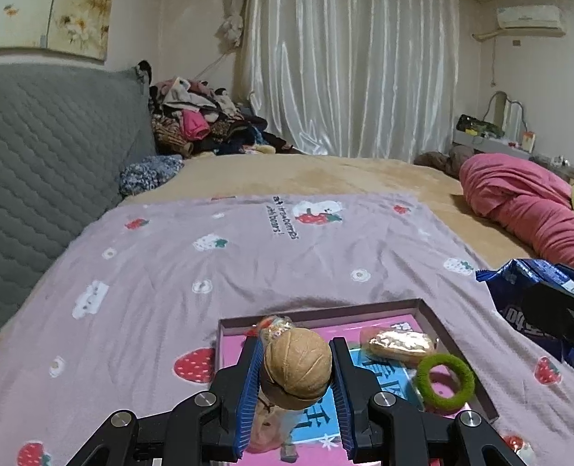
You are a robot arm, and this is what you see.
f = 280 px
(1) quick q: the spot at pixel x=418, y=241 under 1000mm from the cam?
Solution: Yes.
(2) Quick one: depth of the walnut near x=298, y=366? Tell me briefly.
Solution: Around 92mm.
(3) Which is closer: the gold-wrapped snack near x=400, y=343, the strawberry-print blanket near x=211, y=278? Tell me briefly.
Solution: the gold-wrapped snack
